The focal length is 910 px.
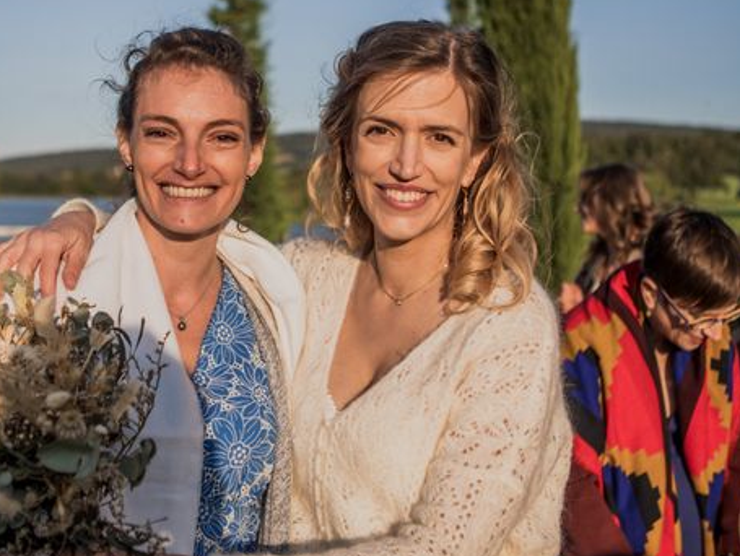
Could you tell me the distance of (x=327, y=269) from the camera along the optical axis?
2953 mm

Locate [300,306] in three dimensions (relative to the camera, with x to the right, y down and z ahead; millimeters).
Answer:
(-219, 89, 2838)

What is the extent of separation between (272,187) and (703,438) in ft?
59.1

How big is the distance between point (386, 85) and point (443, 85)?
15 centimetres

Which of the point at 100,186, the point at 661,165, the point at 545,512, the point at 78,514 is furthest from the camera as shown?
the point at 100,186

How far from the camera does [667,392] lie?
3475 mm

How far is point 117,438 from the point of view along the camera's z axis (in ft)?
5.44

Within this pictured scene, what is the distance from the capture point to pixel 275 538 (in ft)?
8.30

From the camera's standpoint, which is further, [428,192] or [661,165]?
[661,165]

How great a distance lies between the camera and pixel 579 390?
10.8 feet

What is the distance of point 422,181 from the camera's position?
2479 mm

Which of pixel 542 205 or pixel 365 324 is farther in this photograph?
pixel 542 205

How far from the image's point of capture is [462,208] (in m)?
2.70

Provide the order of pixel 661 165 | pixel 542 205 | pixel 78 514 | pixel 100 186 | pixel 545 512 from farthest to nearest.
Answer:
1. pixel 100 186
2. pixel 661 165
3. pixel 542 205
4. pixel 545 512
5. pixel 78 514

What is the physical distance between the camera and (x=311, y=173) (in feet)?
9.76

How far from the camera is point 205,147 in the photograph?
256 cm

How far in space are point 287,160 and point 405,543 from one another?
19.5 metres

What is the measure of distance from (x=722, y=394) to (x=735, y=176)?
1593cm

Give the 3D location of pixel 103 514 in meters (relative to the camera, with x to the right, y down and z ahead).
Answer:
(-0.62, 0.55, 2.12)

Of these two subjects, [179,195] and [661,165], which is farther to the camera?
[661,165]

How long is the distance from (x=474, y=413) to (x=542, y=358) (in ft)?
0.71

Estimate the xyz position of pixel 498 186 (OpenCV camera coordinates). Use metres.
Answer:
(0.37, -0.26, 2.61)

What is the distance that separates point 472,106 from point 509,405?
2.85 feet
